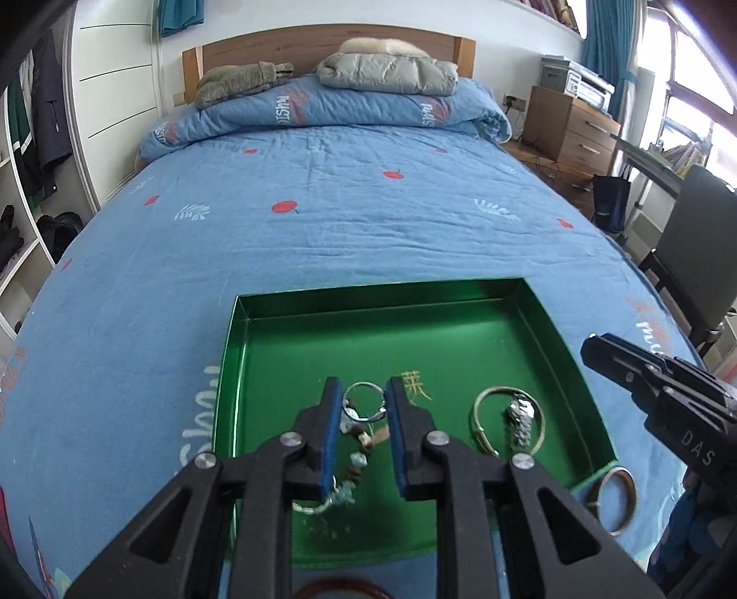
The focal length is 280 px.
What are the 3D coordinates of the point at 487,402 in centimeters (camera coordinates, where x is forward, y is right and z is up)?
(21.2, 10.2, -7.7)

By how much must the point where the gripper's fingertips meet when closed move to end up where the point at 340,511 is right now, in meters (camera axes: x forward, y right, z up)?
(0.023, -0.016, -0.099)

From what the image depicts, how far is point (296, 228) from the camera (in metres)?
0.379

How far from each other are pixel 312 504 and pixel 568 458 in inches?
8.30

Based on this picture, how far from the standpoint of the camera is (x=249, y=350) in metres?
0.238

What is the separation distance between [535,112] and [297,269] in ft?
6.030

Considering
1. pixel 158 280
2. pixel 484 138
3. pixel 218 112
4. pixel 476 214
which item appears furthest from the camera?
pixel 484 138

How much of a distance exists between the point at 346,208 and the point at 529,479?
0.429 meters

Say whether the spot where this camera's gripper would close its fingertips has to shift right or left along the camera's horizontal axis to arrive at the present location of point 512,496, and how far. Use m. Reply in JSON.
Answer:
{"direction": "right", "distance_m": 0.036}

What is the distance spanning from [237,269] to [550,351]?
35.8 centimetres

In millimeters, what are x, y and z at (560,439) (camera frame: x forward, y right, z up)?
(184, 171, -113)

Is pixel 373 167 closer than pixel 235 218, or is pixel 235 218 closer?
pixel 235 218

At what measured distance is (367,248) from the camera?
35.4 centimetres

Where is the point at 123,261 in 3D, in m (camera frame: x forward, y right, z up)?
(0.335, -0.398, 0.081)

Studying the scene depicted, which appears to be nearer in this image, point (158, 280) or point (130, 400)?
point (130, 400)

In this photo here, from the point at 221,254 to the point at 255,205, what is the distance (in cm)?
13.6

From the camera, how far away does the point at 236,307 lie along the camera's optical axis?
23.4 centimetres

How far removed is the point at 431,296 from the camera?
274mm

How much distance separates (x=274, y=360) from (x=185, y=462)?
0.120 meters

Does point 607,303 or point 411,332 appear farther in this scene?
point 607,303

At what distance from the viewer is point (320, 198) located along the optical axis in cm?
44.5

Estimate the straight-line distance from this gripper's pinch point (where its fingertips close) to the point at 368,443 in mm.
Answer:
74

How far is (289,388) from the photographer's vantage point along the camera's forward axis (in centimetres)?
21.7

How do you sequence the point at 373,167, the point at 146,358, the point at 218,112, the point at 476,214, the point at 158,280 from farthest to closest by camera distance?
the point at 218,112
the point at 373,167
the point at 476,214
the point at 158,280
the point at 146,358

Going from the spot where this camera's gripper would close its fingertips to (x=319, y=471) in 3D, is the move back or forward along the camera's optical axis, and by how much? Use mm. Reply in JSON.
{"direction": "back", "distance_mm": 65}

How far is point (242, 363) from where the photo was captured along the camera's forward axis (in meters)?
0.226

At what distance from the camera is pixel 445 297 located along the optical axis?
0.278m
